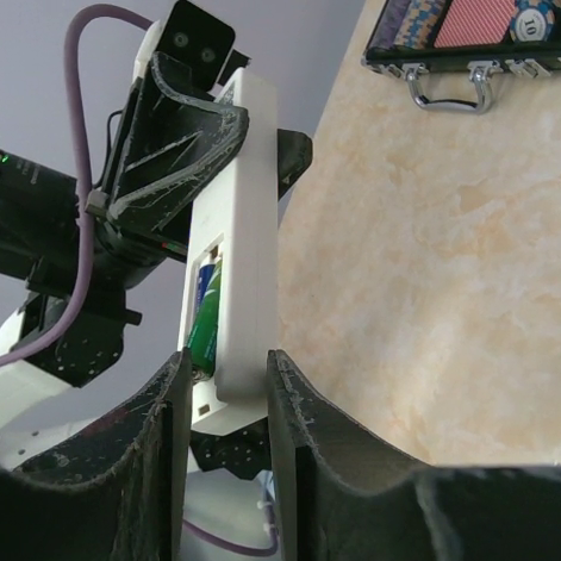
<question>how far do I still have to push forward to be even with the remote seen at (248,228)</question>
<answer>About 1.9 in.</answer>
<question>Exercise: find the lateral displacement from the fingertips to the green battery seen at (203,323).</question>
<answer>Left: 0.3 in.</answer>
<question>What lateral offset do the fingertips have to make up to be aligned with the remote seen at (248,228)?</question>
<answer>Right: 0.2 in.</answer>
<question>What forward advance puts the fingertips level with the green battery seen at (203,323)?</question>
<answer>About 0.6 in.</answer>
